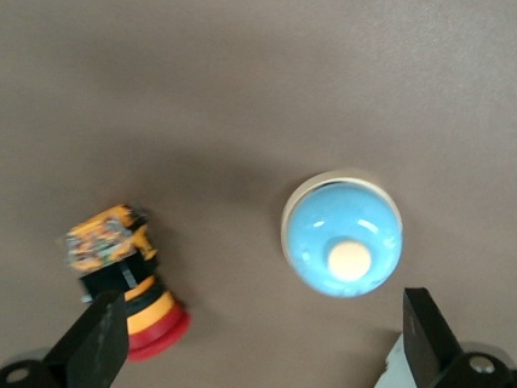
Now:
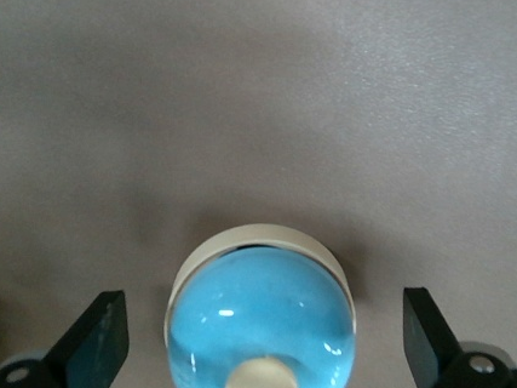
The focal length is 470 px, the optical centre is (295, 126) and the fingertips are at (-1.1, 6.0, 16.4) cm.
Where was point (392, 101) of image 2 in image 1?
[411, 84]
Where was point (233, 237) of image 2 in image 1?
[317, 179]
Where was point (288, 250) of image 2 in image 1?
[353, 184]
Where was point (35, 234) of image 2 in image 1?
[195, 190]
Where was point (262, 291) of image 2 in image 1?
[341, 207]
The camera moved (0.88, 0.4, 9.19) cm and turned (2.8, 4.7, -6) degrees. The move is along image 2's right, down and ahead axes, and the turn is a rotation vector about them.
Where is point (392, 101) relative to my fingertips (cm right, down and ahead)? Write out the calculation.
Same point in image 1: (411, 84)
Lens distortion: small
With the camera's turn undone = (411, 84) rotated by (-2.8, -4.7, 6) degrees = (373, 118)
Disparity in x = 373 - 392 = -19 px
Pixels from centre = 373 - 295 = 78 px
Depth = (focal length * move right - pixels from centre * move ahead) / disparity = (470 * 0.88 - 78 * 9.19) / (-19) = (413.6 - 716.82) / (-19) = -303.22 / (-19) = 16.0 cm
Right of the camera = (x - centre x) * depth / focal length = (392 - 295) * 16.0 / 470 = 3.3 cm
Down from the camera = (y - centre y) * depth / focal length = (101 - 126) * 16.0 / 470 = -0.9 cm
Offset = (right, down, depth) - fingertips = (3.3, -0.9, 16.0) - (-1.1, 6.0, 16.4) = (4.4, -6.9, -0.4) cm
Between the fingers? no
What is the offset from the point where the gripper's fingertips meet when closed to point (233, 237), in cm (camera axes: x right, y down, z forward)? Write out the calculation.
Same point in image 1: (317, 179)
Lens distortion: small
With the camera's turn undone = (317, 179) rotated by (-2.8, -4.7, 6) degrees = (272, 202)
Disparity in x = 272 - 233 = 39 px
Pixels from centre = 272 - 295 = -23 px
Depth = (focal length * move right - pixels from centre * move ahead) / disparity = (470 * 0.88 - (-23) * 9.19) / 39 = (413.6 - (-211.37)) / 39 = 624.97 / 39 = 16.0 cm
Right of the camera = (x - centre x) * depth / focal length = (233 - 295) * 16.0 / 470 = -2.1 cm
Down from the camera = (y - centre y) * depth / focal length = (237 - 126) * 16.0 / 470 = 3.8 cm
Offset = (right, down, depth) - fingertips = (-2.1, 3.8, 16.0) - (-1.1, 6.0, 16.4) = (-1.0, -2.2, -0.4) cm
Between the fingers? no
